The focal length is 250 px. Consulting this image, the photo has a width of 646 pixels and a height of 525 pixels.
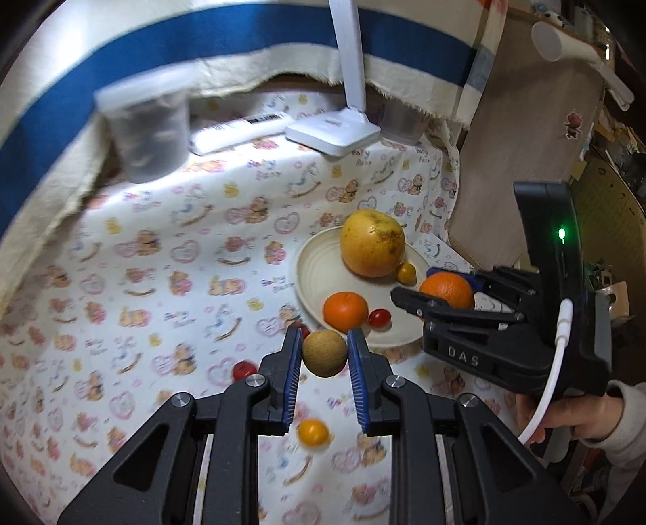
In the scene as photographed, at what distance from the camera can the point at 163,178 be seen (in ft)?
0.641

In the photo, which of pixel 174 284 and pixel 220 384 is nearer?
pixel 220 384

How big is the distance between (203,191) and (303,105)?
0.209 m

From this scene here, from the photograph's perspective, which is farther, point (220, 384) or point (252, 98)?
point (252, 98)

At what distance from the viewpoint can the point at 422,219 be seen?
1.424 ft

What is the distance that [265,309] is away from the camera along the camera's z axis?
0.283 meters

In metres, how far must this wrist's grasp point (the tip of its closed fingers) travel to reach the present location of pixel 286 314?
0.159

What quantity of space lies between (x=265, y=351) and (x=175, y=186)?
0.629 feet

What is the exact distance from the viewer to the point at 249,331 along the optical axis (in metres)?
0.262

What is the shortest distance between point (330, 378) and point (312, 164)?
9.25 inches

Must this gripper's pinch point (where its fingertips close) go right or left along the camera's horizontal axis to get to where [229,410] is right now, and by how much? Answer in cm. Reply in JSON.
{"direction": "left", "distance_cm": 2.6}

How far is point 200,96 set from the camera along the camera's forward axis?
0.197 metres

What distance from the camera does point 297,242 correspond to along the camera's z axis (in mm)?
342

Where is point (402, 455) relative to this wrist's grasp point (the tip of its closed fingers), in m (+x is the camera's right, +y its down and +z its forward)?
(0.020, 0.010, -0.086)

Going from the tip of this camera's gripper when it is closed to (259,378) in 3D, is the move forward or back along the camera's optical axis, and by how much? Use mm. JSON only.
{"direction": "back", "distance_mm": 55}

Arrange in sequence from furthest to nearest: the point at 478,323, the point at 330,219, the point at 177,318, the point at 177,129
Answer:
the point at 330,219, the point at 177,318, the point at 177,129, the point at 478,323

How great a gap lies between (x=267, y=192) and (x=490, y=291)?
24.5cm

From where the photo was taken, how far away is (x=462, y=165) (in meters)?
0.374

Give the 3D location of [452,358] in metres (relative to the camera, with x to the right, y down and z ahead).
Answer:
(0.075, 0.051, 0.120)

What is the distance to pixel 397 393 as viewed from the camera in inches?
2.66

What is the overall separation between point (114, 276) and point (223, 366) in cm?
16.6

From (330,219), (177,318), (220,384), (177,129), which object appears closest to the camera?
(177,129)

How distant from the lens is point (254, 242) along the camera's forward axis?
30.3cm

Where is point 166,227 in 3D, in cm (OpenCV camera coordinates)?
(-15.9, -4.4, 21.7)

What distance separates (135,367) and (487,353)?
0.316 meters

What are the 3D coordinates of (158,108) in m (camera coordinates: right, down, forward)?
(-0.139, -0.137, 0.143)

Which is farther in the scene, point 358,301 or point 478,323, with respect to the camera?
point 358,301
